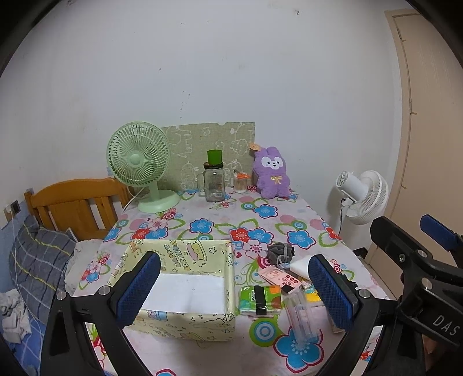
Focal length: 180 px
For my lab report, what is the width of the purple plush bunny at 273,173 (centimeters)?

11.9cm.

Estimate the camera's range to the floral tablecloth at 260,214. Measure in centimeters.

57.9cm.

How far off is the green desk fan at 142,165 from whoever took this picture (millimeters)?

480mm.

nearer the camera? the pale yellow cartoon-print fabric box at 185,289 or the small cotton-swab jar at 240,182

The pale yellow cartoon-print fabric box.

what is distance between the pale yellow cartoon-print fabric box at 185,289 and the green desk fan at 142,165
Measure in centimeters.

37.6cm.

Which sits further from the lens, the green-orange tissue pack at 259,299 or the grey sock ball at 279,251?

The grey sock ball.

